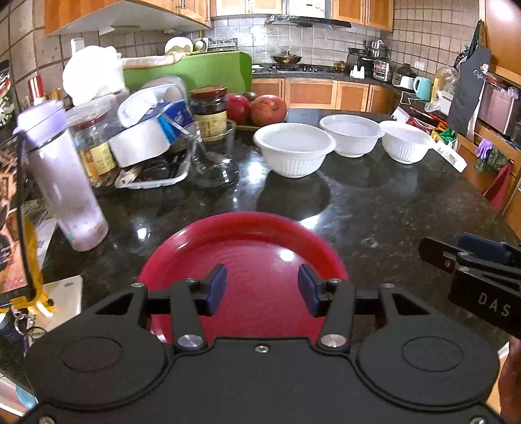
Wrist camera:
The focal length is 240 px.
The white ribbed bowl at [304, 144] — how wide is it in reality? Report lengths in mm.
Approx. 97 millimetres
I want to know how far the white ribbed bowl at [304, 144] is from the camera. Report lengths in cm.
Approx. 41.0 centimetres
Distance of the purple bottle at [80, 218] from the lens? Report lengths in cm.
Approx. 23.6 centimetres
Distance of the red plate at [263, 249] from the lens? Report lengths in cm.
Approx. 25.4 centimetres
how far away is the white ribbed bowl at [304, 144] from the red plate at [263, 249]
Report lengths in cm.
Approx. 23.3 centimetres
